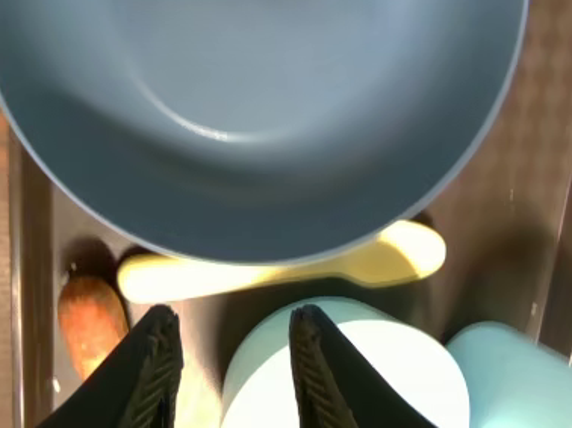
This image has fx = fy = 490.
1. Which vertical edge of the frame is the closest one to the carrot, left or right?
left
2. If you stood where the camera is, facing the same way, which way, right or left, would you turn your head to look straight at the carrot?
left
